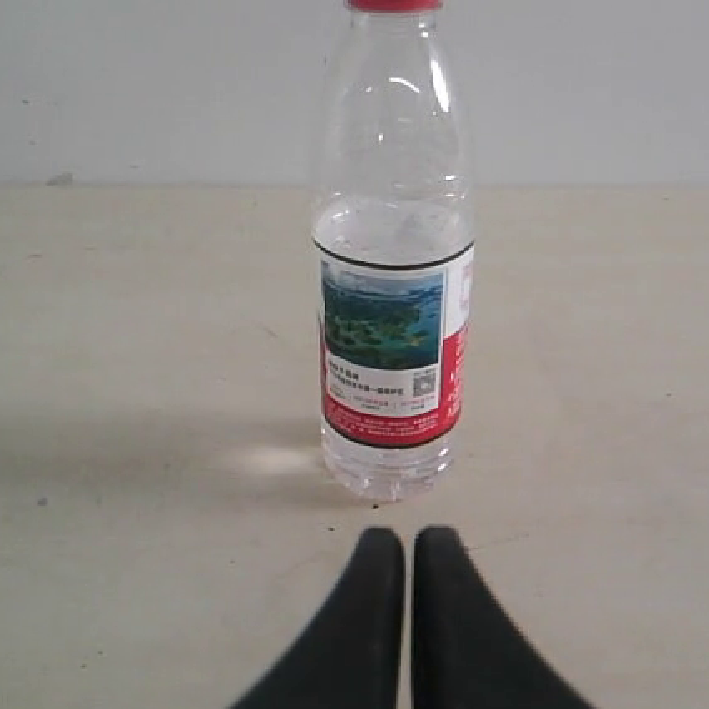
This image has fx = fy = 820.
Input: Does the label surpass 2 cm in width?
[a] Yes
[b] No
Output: [a]
